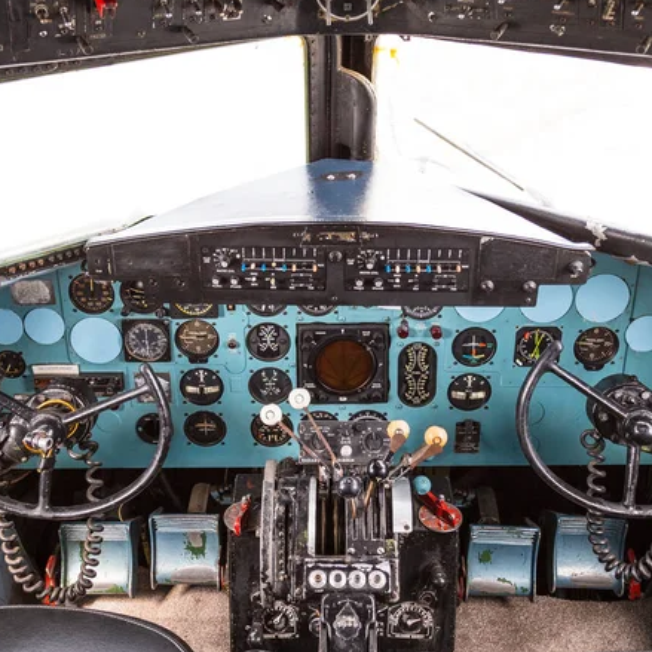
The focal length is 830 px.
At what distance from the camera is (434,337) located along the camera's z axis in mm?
2730

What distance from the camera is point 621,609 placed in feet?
10.1

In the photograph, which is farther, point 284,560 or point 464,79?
point 464,79

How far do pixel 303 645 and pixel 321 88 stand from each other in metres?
1.79

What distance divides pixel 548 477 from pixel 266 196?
3.67 ft

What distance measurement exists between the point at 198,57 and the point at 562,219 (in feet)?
4.18

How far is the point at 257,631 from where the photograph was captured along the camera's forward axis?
2537 millimetres

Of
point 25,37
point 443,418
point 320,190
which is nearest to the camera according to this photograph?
point 25,37

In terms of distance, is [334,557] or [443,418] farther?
[443,418]

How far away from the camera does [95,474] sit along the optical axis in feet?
10.5

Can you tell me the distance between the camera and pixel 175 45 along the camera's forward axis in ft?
7.54

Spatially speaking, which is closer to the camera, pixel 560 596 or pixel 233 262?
pixel 233 262

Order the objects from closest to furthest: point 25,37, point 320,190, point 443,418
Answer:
point 25,37 < point 320,190 < point 443,418

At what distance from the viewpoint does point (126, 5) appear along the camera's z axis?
214cm

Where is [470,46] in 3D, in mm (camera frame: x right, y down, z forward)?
(460, -891, 2597)

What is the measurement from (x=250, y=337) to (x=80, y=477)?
1.01 meters

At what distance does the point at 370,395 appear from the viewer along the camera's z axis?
9.28 ft

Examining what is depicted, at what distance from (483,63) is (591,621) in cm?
202

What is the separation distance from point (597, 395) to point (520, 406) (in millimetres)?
201

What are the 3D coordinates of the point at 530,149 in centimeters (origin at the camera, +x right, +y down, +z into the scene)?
(65, -56, 261)

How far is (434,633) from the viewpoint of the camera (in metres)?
2.55

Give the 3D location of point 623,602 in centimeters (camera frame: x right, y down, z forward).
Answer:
(110, 102, 311)

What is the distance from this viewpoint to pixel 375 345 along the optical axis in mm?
2731
